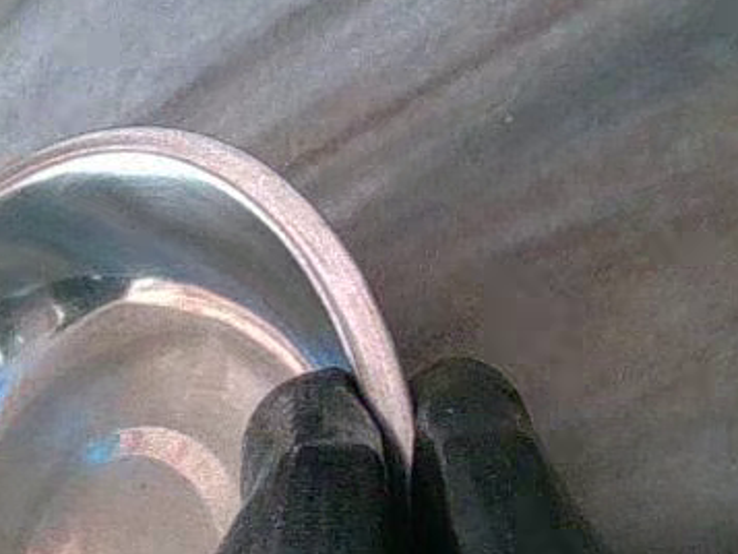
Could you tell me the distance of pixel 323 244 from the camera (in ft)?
0.373

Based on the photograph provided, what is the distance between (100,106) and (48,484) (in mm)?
81

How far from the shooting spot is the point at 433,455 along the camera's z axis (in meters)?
0.080

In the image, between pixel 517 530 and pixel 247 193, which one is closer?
pixel 517 530

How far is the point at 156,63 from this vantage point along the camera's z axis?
0.585 feet

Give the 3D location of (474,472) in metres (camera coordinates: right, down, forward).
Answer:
(0.010, 0.018, 0.076)

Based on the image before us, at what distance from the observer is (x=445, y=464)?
78 mm

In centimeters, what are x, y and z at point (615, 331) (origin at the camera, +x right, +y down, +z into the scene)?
(2.9, 0.7, 10.0)

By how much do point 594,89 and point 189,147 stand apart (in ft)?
0.197

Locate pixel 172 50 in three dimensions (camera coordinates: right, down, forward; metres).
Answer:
(-0.041, -0.047, 0.178)

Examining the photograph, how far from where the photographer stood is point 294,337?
136mm

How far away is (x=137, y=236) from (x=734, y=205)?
0.098 m

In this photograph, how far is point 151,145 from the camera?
0.133m

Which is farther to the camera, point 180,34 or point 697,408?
point 180,34

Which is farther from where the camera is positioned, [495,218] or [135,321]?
[135,321]

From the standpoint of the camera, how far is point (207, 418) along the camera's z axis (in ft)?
0.471

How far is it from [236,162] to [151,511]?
0.206ft

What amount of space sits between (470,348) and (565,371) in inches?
0.49

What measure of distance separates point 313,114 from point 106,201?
0.128 feet

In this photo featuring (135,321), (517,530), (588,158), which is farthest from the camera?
(135,321)

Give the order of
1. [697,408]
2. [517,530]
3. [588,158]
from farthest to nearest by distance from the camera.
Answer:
[588,158] > [697,408] > [517,530]

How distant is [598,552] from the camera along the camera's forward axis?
0.242 ft

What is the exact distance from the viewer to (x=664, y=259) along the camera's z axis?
0.102 metres
